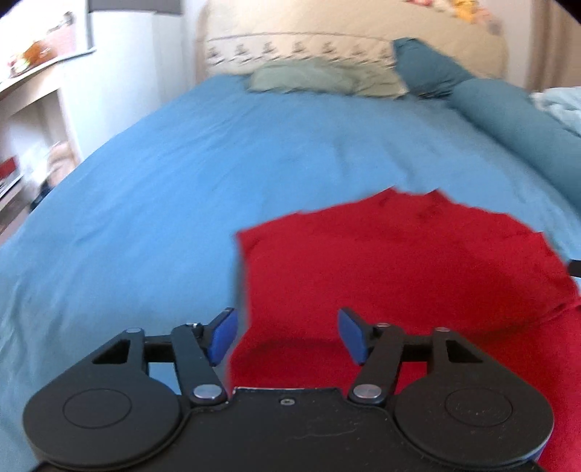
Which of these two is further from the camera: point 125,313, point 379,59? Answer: Point 379,59
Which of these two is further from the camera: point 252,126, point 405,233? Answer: Point 252,126
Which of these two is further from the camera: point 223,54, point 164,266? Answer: Point 223,54
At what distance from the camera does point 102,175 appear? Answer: Around 39.5 centimetres
